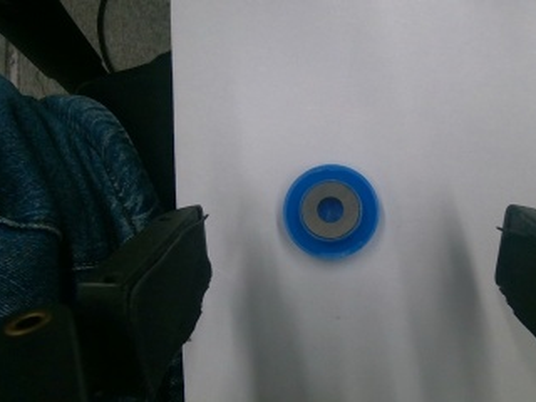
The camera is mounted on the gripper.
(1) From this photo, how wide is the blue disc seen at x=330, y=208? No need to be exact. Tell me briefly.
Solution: My estimate is 3 cm.
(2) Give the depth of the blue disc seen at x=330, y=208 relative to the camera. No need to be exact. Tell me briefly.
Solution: About 11 cm.
